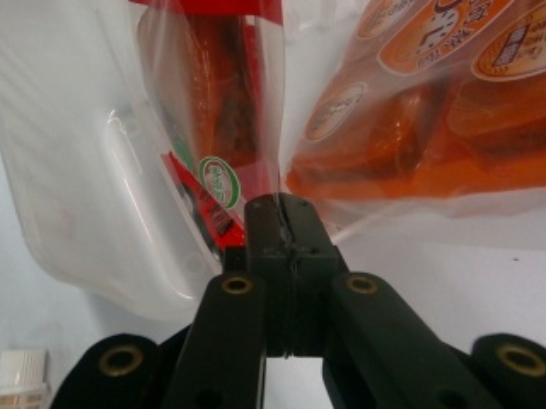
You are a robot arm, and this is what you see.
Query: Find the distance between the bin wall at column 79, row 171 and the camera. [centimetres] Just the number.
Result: 19.4
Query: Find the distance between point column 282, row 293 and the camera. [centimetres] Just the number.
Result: 7.8
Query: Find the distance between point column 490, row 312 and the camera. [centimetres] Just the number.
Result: 17.7
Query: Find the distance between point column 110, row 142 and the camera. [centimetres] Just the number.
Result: 20.0
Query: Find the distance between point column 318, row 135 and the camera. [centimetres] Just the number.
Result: 17.0
